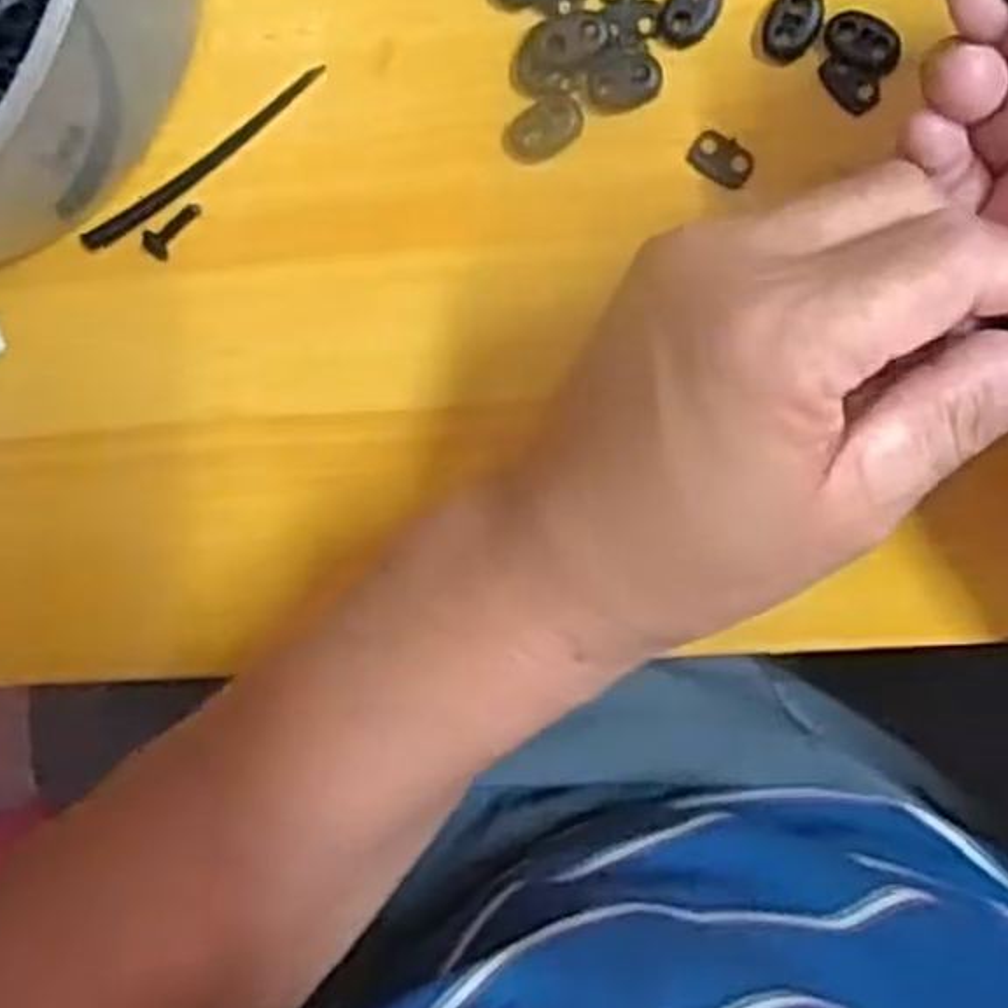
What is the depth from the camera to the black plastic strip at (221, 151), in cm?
40.6
